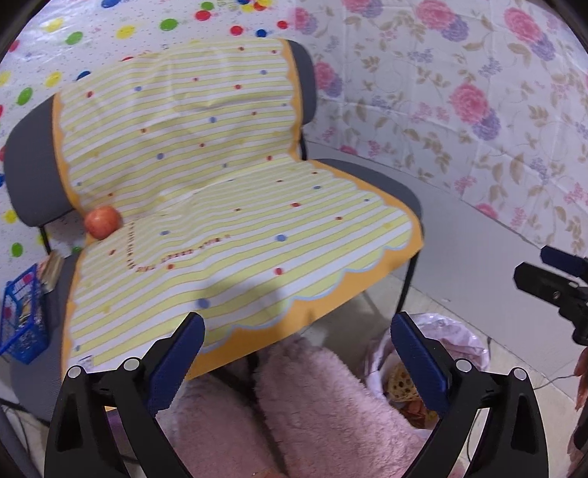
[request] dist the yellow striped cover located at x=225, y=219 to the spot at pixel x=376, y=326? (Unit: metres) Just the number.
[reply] 0.608
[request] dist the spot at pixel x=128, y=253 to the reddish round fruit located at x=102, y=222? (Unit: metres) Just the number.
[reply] 0.134
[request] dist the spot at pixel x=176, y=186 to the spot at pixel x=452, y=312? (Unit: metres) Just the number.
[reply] 0.973
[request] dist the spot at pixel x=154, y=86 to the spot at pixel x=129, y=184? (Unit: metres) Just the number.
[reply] 0.210
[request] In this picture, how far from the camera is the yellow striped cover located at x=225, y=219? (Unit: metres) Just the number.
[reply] 0.358
